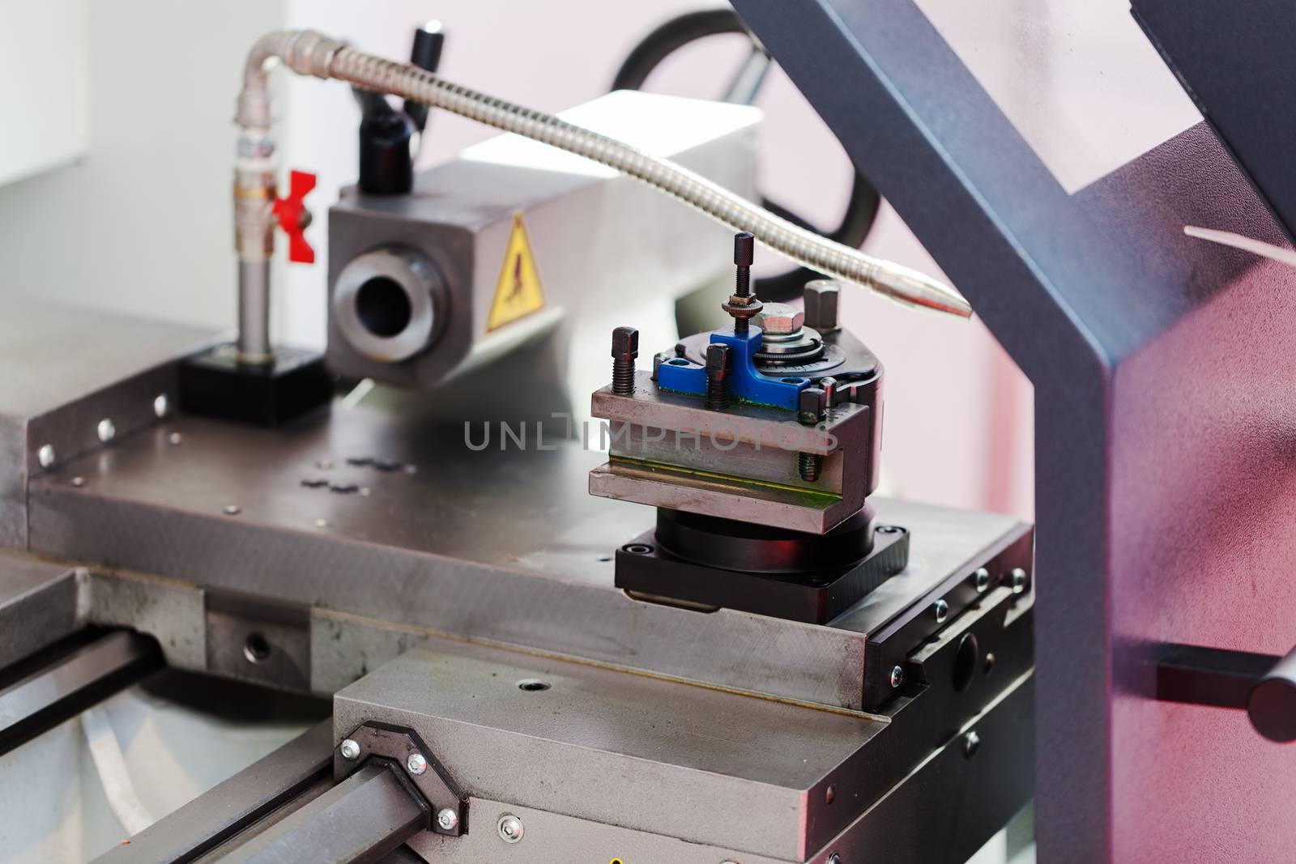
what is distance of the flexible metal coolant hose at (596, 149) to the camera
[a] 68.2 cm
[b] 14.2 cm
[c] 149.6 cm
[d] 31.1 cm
[c] 149.6 cm
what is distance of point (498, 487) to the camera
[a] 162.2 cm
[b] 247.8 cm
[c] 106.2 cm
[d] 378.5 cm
[a] 162.2 cm
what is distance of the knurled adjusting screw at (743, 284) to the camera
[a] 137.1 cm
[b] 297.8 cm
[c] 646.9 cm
[a] 137.1 cm
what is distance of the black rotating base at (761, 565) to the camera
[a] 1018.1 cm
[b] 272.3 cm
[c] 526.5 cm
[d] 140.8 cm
[d] 140.8 cm
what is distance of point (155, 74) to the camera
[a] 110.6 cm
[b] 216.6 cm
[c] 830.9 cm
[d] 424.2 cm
[b] 216.6 cm
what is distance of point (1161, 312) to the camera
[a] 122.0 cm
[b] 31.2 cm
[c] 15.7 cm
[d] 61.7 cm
[a] 122.0 cm
